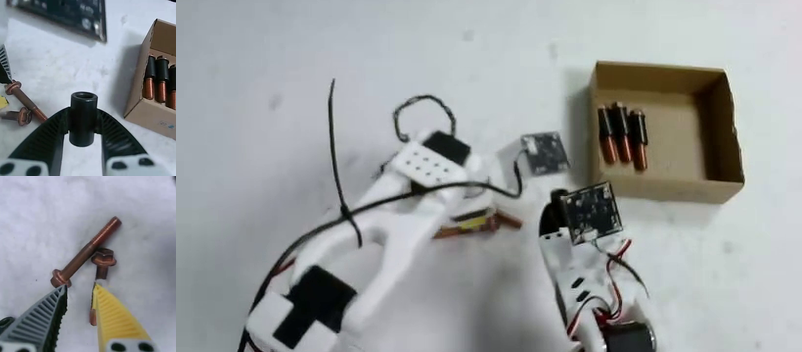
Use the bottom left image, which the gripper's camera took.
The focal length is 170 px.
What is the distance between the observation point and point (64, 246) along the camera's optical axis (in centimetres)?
14.5

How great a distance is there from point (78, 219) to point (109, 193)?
0.100 ft

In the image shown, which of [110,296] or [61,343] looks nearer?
[110,296]

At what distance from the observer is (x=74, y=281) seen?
0.15 m

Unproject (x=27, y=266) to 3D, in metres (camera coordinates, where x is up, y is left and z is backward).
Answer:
(-0.002, 0.057, -0.154)

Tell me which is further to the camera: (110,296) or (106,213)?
(106,213)

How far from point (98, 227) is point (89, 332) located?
107mm

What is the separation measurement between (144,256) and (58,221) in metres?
0.08

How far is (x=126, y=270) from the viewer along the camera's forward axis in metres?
0.15

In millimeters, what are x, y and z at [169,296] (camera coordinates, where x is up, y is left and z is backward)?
(-29, -72, -152)

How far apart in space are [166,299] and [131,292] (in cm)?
3.2

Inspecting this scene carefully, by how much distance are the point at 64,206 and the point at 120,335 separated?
0.340 ft

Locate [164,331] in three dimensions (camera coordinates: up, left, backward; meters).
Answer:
(-0.065, -0.073, -0.164)

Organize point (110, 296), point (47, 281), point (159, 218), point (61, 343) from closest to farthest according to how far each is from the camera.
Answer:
point (110, 296) → point (159, 218) → point (47, 281) → point (61, 343)

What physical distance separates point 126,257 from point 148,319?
0.07 m

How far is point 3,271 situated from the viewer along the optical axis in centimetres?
15.8

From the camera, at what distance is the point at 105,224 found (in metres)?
0.14

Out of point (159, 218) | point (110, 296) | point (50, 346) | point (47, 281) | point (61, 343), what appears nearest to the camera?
point (50, 346)

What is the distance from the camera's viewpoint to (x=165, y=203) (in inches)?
5.09

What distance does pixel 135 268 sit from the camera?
0.482ft

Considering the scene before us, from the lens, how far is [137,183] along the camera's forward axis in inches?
4.98

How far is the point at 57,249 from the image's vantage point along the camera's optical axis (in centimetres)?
14.7
